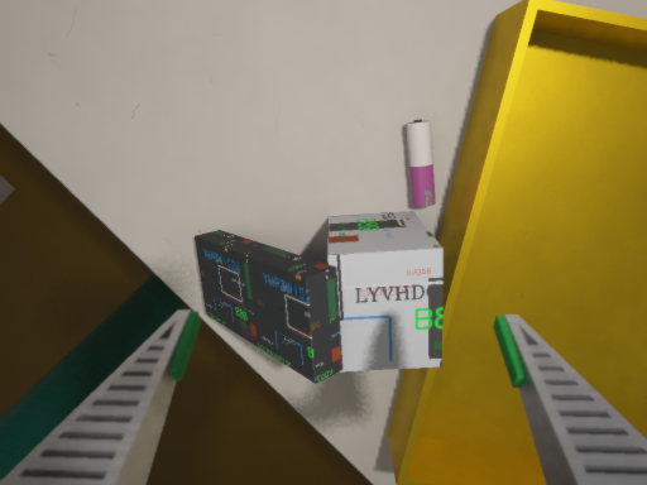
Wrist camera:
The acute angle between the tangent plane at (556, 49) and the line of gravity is 90 degrees.
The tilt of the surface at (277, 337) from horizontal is 49 degrees.
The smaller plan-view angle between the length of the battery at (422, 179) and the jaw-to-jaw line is 83 degrees.
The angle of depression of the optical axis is 74 degrees.
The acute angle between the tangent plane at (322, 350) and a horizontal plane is 41 degrees.
